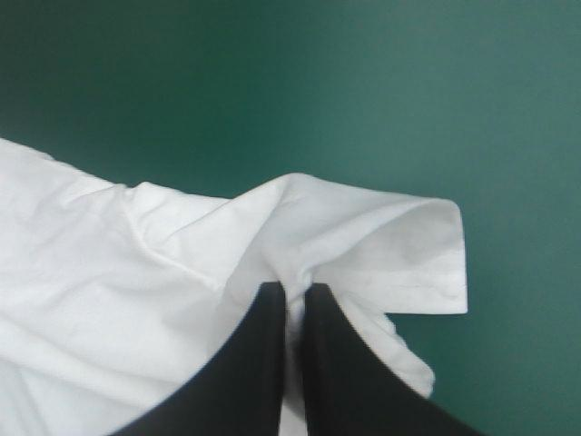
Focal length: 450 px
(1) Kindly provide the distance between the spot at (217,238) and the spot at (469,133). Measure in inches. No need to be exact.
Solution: 6 in
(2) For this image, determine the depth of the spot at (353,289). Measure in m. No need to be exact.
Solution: 0.23 m
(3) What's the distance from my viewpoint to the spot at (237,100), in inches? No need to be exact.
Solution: 11 in
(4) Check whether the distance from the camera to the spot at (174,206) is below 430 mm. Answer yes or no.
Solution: yes
